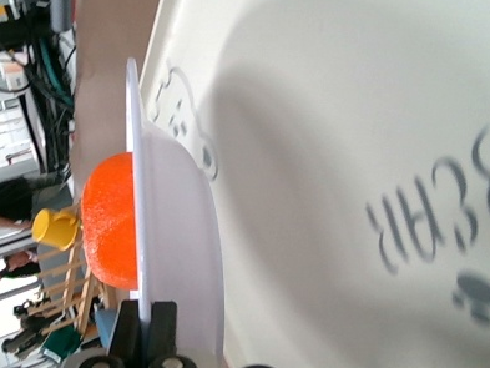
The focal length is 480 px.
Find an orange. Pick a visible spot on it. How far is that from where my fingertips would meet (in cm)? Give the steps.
Where the fingertips would meet: at (149, 326), depth ≈ 16.4 cm
Orange: at (107, 198), depth ≈ 22.0 cm
Forward = object depth - fingertip depth = 22.0 - 16.4 = 5.6 cm
Right of the fingertips ≈ -2.3 cm
Down from the fingertips ≈ -3.8 cm
Distance = √(forward² + right² + down²) = √(5.6² + (-2.3)² + (-3.8)²) = 7.1 cm
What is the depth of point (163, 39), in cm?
35.8
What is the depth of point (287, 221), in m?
0.271
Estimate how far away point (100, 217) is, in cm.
22.0
